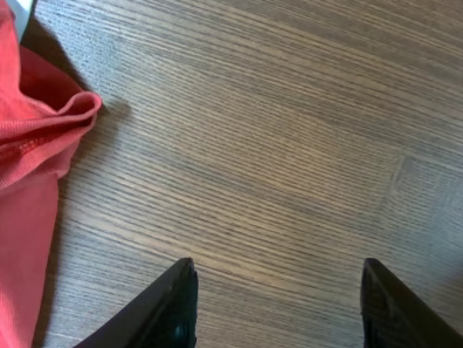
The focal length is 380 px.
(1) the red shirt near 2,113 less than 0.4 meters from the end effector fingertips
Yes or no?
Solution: yes
